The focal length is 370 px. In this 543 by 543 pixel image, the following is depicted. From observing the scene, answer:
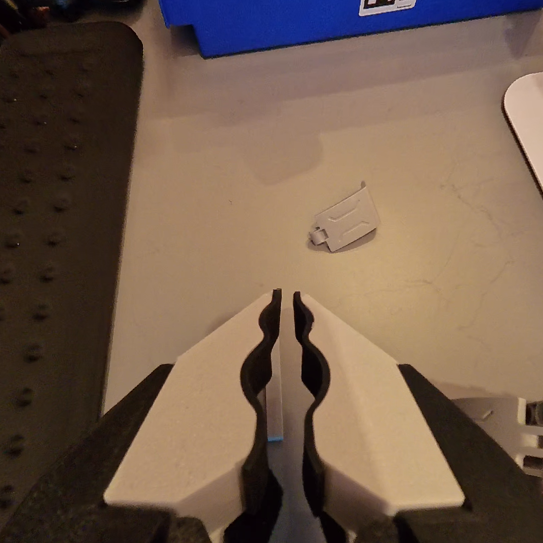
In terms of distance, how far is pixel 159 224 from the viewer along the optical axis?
0.793 feet

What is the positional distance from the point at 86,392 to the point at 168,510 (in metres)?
0.15

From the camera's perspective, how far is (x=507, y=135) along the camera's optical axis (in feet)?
0.85

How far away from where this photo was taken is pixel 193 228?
0.785 feet

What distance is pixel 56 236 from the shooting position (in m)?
0.22

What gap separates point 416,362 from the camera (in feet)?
0.63

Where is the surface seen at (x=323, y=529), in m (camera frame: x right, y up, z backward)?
(0.025, -0.123, -0.157)

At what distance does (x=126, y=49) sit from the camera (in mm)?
289

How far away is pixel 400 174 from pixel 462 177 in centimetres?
3.9

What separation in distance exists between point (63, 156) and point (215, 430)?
0.744 feet

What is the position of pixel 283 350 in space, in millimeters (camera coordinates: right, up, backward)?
(7, -46, -200)

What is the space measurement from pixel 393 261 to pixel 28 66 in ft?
0.90

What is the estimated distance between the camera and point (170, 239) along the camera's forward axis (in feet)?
0.78

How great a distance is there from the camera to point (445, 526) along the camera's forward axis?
0.05 metres

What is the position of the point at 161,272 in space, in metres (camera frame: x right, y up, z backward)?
(-0.065, -0.004, -0.226)

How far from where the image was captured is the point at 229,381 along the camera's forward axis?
0.283 feet
